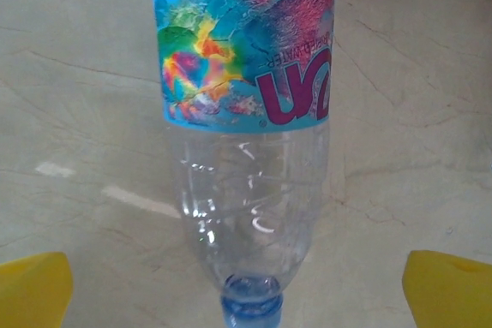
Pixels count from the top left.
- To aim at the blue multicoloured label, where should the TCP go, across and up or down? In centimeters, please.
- Right: 0.3 centimetres and up: 5.3 centimetres
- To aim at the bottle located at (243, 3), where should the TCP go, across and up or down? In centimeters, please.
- Right: 0.2 centimetres and up: 6.5 centimetres
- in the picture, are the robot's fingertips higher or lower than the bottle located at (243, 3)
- Lower
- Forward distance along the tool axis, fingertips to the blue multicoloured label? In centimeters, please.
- 3.9 centimetres
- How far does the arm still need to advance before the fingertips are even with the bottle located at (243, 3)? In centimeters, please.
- 4.2 centimetres
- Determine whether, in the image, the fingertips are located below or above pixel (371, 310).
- Above
